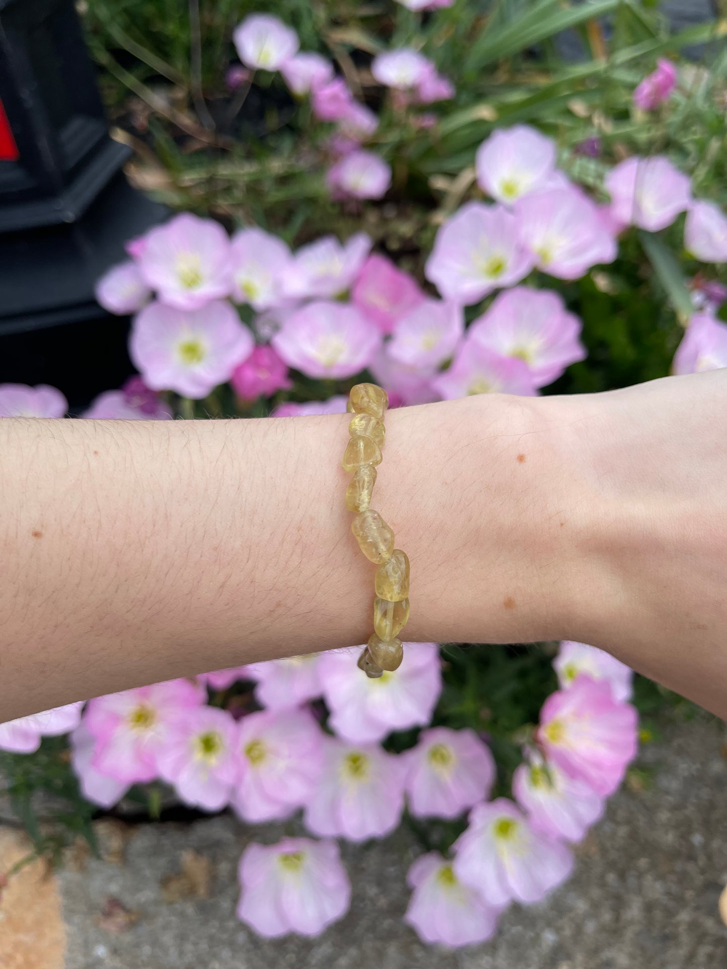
> Give me the depth of the green leaf at (668, 274).
44.8 centimeters
> gripper aperture needed for the green leaf at (668, 274)?
1.0 centimeters
